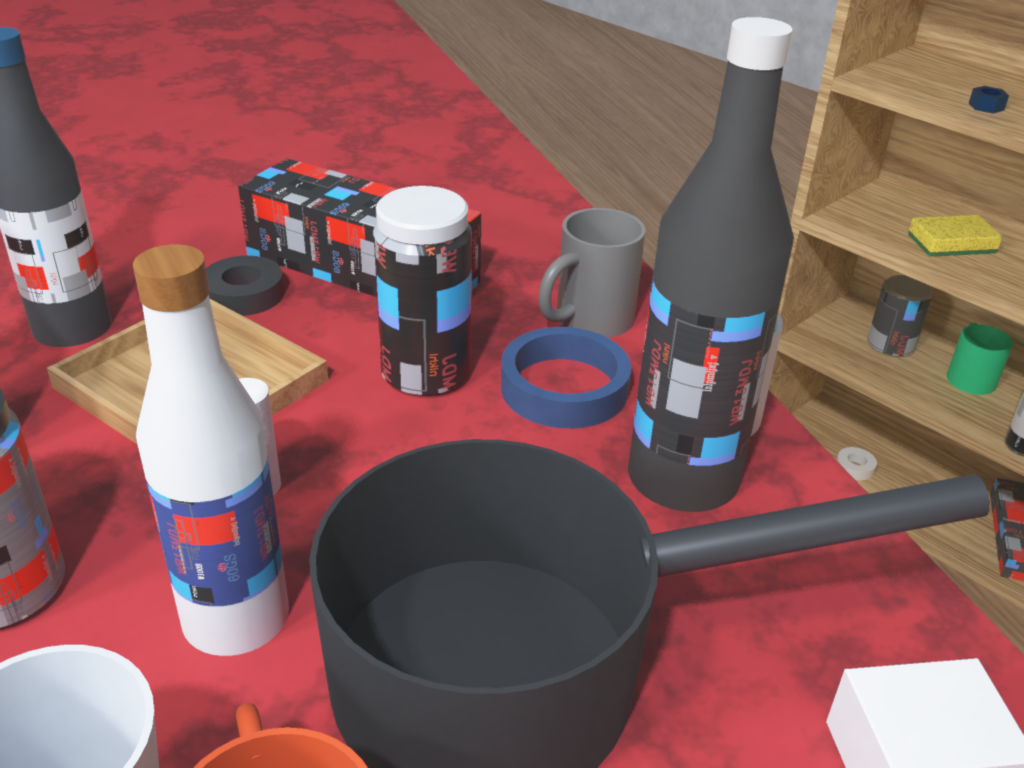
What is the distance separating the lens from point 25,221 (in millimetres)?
731

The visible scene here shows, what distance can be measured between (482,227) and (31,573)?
0.535 metres

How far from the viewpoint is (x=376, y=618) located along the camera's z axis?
0.585m

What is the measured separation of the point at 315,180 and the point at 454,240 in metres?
0.249

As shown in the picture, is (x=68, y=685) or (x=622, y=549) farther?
(x=622, y=549)

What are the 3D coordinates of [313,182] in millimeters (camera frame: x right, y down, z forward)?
(-171, -174, 886)

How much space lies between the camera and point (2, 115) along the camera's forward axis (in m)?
0.699

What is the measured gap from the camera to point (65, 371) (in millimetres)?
751

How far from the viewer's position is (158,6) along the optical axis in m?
1.484

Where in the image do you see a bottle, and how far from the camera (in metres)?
[206,466], 0.486 metres

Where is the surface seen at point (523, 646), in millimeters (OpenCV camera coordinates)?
(6, 146, 572)

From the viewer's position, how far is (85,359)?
0.761m

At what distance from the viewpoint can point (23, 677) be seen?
1.395 ft

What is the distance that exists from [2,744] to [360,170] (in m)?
0.740

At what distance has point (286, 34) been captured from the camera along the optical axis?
140.3cm

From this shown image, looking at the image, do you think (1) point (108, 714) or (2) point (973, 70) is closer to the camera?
(1) point (108, 714)

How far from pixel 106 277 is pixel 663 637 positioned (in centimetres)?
57.4

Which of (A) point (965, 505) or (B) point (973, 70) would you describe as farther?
(B) point (973, 70)
